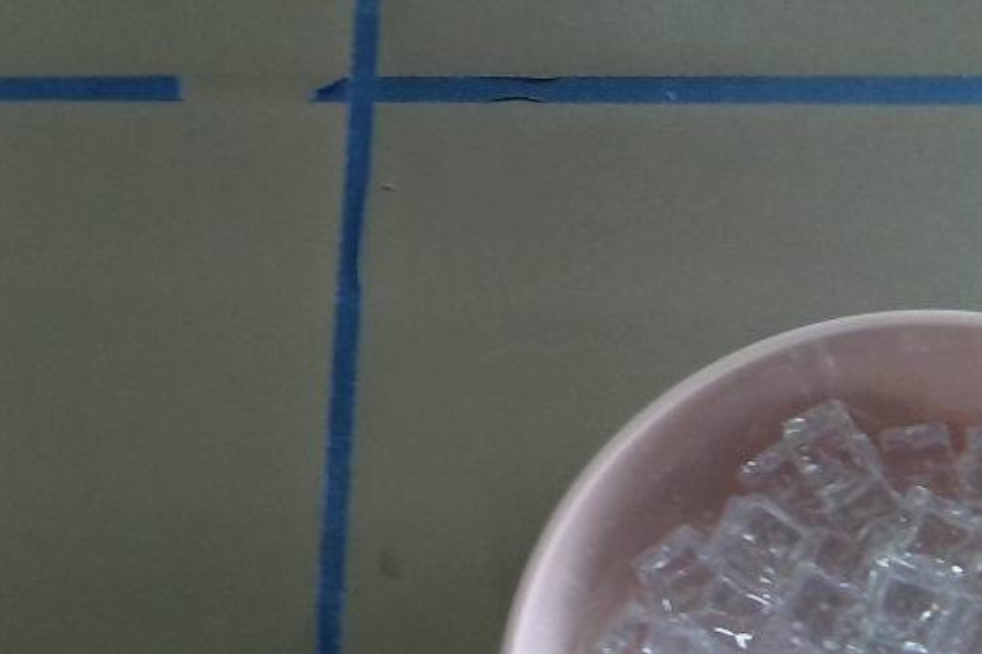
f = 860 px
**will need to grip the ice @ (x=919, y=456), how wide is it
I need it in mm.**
19 mm

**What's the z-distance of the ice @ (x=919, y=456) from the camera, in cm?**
25.5 cm

